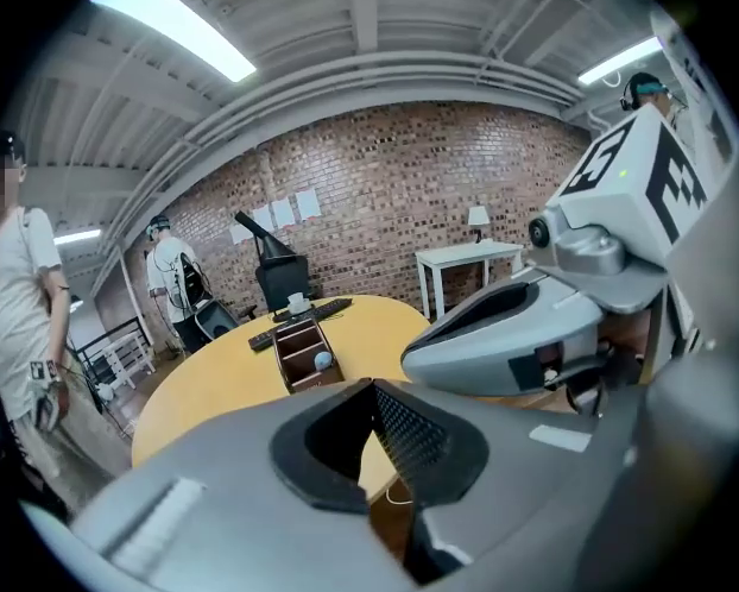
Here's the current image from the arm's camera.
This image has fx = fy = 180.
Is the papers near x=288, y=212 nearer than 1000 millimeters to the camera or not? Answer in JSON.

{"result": false}

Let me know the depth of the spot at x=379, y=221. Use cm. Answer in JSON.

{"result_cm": 174.3}

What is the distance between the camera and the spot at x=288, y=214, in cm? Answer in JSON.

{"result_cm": 172.9}

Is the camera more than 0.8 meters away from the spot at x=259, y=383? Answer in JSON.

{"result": false}

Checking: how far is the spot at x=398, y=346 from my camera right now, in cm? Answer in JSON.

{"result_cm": 43.5}

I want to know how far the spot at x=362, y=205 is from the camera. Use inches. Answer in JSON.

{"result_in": 66.6}

